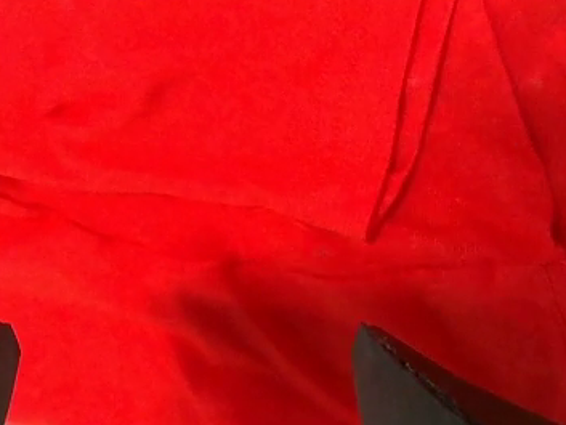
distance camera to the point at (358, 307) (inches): 8
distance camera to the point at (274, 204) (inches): 8
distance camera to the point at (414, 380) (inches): 4
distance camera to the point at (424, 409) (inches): 4
